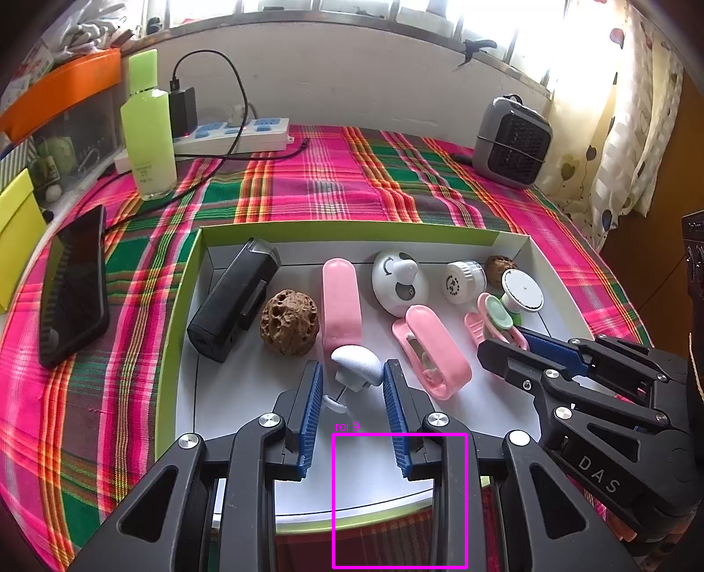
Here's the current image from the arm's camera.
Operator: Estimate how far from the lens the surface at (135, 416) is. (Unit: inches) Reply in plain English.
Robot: Along the camera's viewing axis, the surface at (135, 416) is 3.8 inches out.
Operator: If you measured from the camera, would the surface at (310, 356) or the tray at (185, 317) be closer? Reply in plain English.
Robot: Between the tray at (185, 317) and the surface at (310, 356), the nearer to the camera turns out to be the tray at (185, 317).
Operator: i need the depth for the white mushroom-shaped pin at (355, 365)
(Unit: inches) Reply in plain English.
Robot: Seen from the camera, the white mushroom-shaped pin at (355, 365) lies at a depth of 4.4 inches.
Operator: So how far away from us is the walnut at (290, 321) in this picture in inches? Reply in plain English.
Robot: The walnut at (290, 321) has a depth from the camera of 4.5 inches.
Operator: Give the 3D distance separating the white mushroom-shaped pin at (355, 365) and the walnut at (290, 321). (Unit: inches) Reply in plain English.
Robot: A straight line from the white mushroom-shaped pin at (355, 365) to the walnut at (290, 321) would be 1.3 inches long.
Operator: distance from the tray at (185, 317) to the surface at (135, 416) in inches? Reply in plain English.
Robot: The Euclidean distance from the tray at (185, 317) to the surface at (135, 416) measures 2.5 inches.
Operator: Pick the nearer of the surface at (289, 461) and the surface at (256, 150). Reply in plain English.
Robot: For the surface at (289, 461) versus the surface at (256, 150), closer to the camera is the surface at (289, 461).
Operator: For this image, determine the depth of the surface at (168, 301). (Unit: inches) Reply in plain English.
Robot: Measured from the camera, the surface at (168, 301) is 5.5 inches away.
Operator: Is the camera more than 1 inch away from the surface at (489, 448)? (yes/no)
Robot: Yes.
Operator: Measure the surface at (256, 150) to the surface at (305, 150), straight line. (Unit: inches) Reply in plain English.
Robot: The surface at (256, 150) and the surface at (305, 150) are 2.4 inches apart.
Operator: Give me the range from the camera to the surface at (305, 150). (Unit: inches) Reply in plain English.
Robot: Measured from the camera, the surface at (305, 150) is 11.8 inches away.
